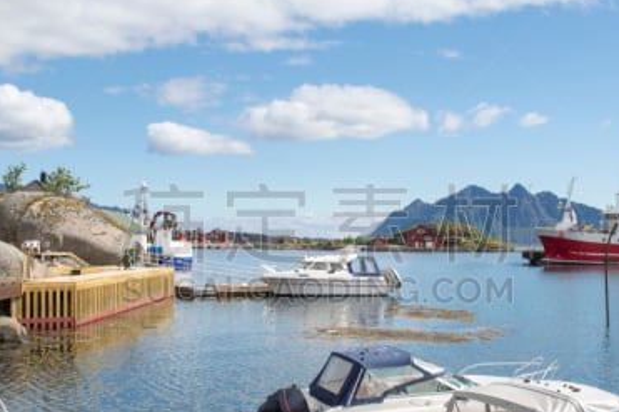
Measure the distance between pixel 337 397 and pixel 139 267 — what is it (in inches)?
1778

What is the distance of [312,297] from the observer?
58.3 meters

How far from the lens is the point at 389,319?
46.4 metres

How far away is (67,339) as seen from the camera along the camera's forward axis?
33583 mm

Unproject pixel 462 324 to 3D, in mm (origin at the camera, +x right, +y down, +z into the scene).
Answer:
(8752, 6804, 43668)

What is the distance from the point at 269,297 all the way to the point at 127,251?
1396 cm

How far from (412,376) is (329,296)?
140 ft

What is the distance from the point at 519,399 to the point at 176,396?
46.5 feet

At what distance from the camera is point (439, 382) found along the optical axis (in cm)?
1609

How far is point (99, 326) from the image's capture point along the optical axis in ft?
128

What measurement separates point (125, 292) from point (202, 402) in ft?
88.3

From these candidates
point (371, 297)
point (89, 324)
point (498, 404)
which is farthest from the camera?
point (371, 297)

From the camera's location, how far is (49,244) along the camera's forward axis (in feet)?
208

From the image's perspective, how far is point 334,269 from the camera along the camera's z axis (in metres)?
61.2

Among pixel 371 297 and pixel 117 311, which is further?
pixel 371 297

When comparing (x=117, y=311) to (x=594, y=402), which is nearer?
(x=594, y=402)

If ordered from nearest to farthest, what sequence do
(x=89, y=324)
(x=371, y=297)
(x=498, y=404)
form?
1. (x=498, y=404)
2. (x=89, y=324)
3. (x=371, y=297)

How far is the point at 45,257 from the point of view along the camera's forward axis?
52938 millimetres

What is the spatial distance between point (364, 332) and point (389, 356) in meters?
23.3

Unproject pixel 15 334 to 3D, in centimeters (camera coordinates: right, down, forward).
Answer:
(-1216, 537, 3194)

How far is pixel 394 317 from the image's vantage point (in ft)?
155

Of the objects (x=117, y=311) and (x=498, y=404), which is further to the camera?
(x=117, y=311)

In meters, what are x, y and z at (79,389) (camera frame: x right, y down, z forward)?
(-6.88, 5.52, 22.94)
